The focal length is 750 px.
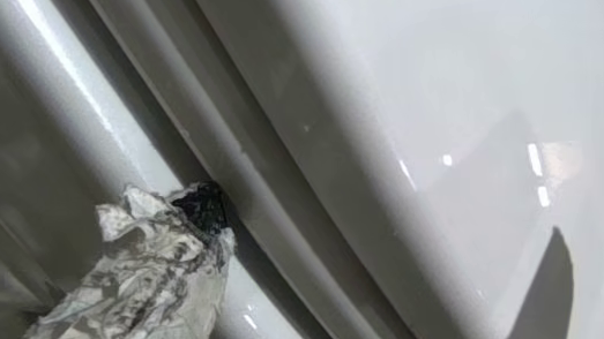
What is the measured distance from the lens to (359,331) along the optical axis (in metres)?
0.149

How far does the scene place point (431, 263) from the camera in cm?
13.6

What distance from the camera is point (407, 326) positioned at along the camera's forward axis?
14.9cm

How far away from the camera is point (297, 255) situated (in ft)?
0.458

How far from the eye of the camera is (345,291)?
14.4 centimetres

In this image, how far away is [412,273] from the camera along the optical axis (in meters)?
0.138

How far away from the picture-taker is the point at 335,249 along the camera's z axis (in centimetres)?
14.0

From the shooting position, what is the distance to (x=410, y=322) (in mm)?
147
